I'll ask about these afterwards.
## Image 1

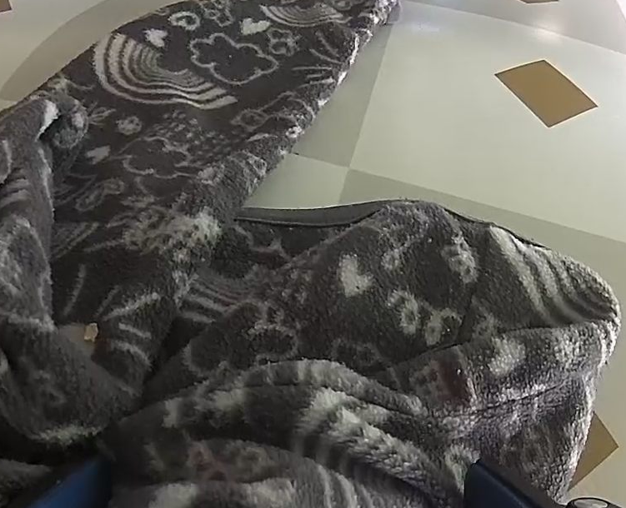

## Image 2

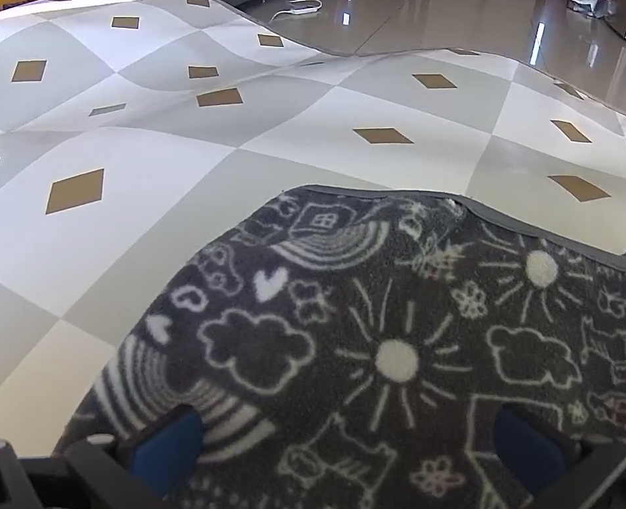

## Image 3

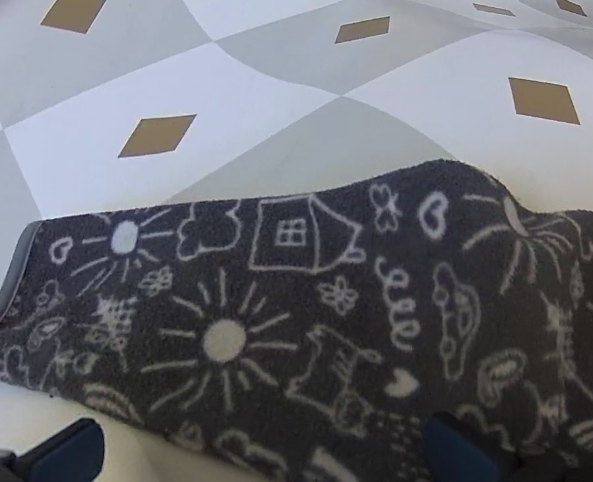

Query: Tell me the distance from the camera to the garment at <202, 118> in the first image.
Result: 0.212 m
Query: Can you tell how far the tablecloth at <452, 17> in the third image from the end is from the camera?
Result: 0.363 m
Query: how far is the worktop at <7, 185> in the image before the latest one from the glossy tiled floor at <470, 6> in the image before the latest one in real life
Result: 2.519 m
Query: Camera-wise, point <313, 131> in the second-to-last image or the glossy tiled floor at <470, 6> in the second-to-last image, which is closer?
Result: point <313, 131> in the second-to-last image
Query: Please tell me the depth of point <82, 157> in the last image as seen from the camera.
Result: 0.319 m
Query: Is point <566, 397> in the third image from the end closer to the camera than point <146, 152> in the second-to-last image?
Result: yes
